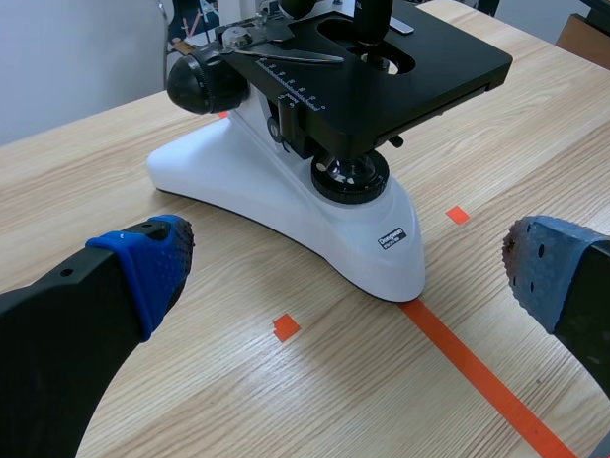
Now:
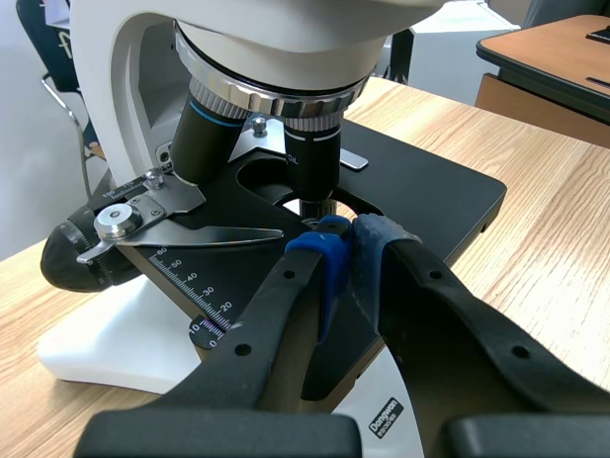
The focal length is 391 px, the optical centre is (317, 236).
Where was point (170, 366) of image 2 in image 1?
[241, 183]
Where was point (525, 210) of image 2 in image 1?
[560, 137]
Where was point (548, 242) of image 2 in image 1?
[572, 165]
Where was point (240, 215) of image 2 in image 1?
[316, 47]
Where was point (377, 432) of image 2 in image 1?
[383, 245]
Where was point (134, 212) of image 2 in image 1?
[248, 33]
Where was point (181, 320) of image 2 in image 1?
[253, 153]
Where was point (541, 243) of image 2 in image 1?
[565, 165]
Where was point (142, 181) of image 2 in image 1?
[251, 21]
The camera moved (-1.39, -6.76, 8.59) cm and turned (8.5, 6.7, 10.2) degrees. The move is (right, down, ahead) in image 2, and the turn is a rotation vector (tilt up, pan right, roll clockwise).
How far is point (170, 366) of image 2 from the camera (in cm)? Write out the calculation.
Same point in image 1: (241, 183)
Lens distortion: small
Corrected for the turn = (241, 183) rotated by (-8.5, -6.7, -10.2) degrees = (190, 259)
Disparity in y = 259 - 366 = -107 px
Pixels from centre = 259 - 236 = 23 px
Depth = (focal length · move down - pixels from centre · move ahead) / disparity = (391 · (-6.76) - 23 · 8.59) / (-107) = (-2643.16 - 197.57) / (-107) = -2840.73 / (-107) = 26.5 cm
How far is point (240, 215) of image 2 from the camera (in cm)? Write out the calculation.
Same point in image 1: (316, 47)
Lens distortion: small
Corrected for the turn = (316, 47) rotated by (-8.5, -6.7, -10.2) degrees = (245, 119)
Disparity in y = 119 - 215 = -96 px
Pixels from centre = 119 - 236 = -117 px
Depth = (focal length · move down - pixels from centre · move ahead) / disparity = (391 · (-6.76) - (-117) · 8.59) / (-96) = (-2643.16 - (-1005.03)) / (-96) = -1638.13 / (-96) = 17.1 cm
